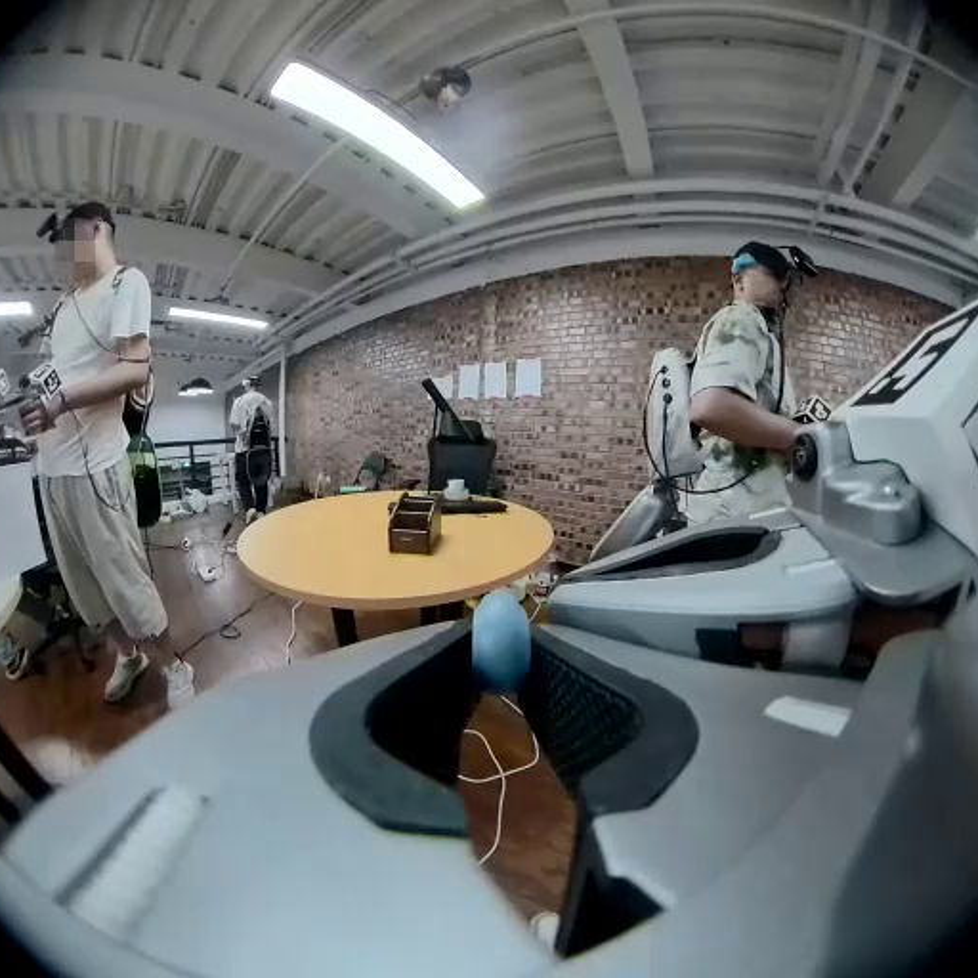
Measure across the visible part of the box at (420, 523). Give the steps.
Actual span ≈ 13.2 cm
Endpoints: (388, 523), (440, 523)
Apparent span = 440 - 388 = 52 px
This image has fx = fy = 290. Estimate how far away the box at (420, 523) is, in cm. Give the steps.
Depth = focal length · actual span / apparent span = 290 · 13.2 / 52 = 73.6 cm
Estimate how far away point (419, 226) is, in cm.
184.3
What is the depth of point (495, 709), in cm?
96.7
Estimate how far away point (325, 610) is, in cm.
155.6
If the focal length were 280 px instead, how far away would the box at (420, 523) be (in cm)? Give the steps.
Depth = focal length · actual span / apparent span = 280 · 13.2 / 52 = 71.1 cm
